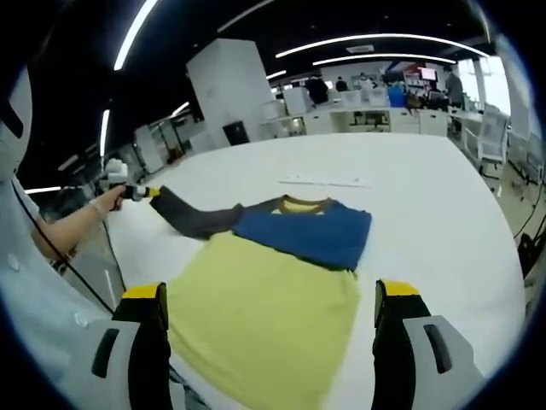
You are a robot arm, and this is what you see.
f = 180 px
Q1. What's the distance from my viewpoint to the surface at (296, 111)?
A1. 233.2 cm

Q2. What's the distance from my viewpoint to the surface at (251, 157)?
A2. 99.1 cm

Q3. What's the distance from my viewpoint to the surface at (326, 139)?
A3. 89.8 cm

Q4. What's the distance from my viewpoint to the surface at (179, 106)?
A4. 429.2 cm

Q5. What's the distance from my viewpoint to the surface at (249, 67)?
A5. 269.7 cm

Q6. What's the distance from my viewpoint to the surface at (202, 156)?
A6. 158.6 cm

